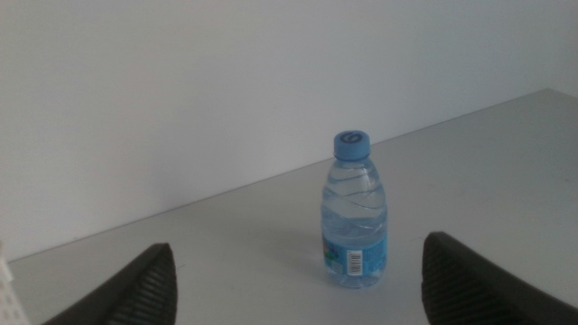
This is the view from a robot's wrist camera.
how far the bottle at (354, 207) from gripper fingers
roughly 0.259 metres
